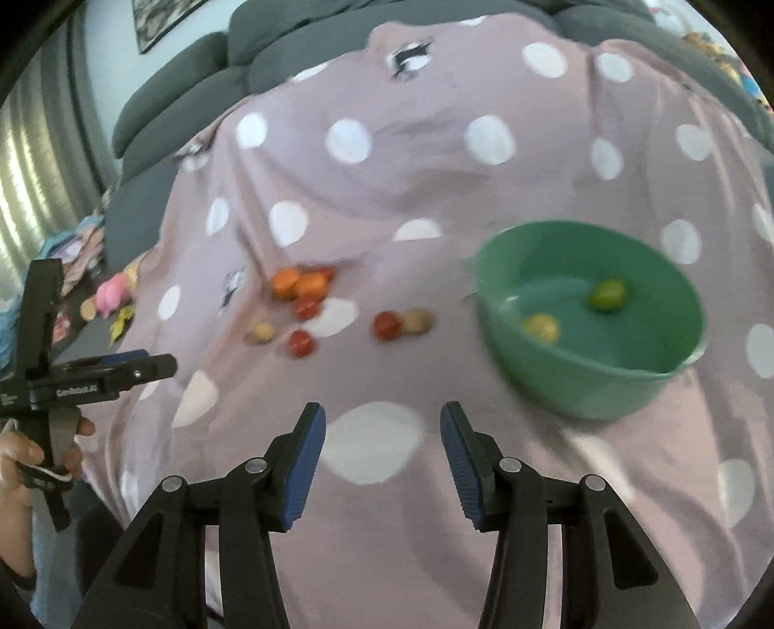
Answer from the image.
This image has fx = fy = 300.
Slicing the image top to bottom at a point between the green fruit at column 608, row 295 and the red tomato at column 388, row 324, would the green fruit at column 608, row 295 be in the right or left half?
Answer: right
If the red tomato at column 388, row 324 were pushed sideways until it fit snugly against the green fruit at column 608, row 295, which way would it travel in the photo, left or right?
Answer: right
